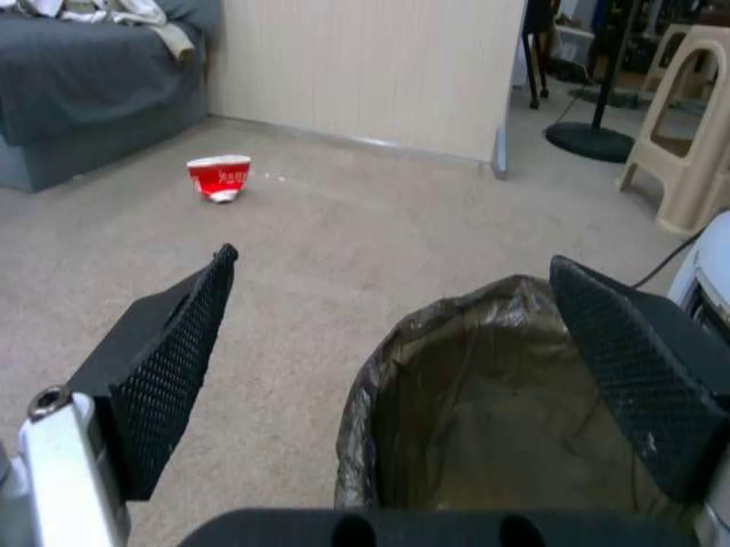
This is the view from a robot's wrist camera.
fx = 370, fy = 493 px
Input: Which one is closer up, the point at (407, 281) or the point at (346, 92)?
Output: the point at (407, 281)
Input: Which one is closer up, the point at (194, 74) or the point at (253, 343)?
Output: the point at (253, 343)
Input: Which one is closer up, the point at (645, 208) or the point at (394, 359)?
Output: the point at (394, 359)
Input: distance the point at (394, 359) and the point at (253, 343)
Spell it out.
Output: seventeen inches
